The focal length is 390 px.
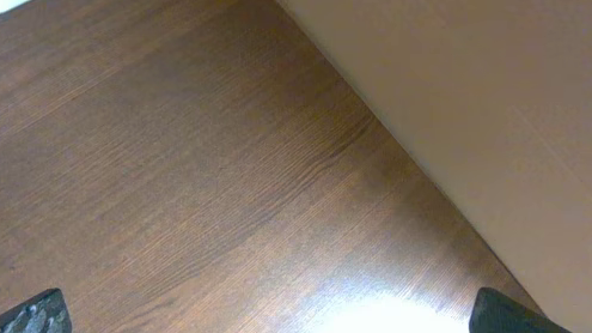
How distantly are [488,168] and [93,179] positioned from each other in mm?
470

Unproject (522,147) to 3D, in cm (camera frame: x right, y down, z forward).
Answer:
(23.7, -1.9, 42.0)

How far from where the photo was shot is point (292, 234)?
0.50m

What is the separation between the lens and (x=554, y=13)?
0.32 metres

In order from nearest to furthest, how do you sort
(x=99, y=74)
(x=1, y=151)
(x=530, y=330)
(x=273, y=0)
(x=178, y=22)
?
(x=530, y=330) < (x=1, y=151) < (x=99, y=74) < (x=178, y=22) < (x=273, y=0)

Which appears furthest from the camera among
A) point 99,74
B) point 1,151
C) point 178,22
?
point 178,22

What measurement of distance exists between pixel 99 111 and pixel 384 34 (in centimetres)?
36.3

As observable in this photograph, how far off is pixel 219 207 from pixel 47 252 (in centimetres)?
19.9

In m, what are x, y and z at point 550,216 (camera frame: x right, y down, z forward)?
(0.282, 0.055, 0.445)

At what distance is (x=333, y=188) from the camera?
0.53m

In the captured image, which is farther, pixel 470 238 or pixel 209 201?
pixel 470 238

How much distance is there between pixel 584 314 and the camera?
0.50 m

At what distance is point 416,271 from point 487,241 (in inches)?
4.51

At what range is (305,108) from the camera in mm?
551

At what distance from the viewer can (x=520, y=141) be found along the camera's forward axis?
0.42 m

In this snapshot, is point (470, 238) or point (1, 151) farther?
point (470, 238)

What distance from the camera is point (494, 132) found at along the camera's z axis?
0.43 meters

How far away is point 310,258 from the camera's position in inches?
19.53

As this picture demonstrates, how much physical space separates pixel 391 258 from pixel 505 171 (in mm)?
175

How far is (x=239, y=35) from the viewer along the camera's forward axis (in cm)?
55.5

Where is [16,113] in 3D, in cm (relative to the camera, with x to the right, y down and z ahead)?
(-33.8, -6.4, 44.5)

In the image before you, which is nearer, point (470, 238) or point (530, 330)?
point (530, 330)

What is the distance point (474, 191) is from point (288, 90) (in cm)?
28.0
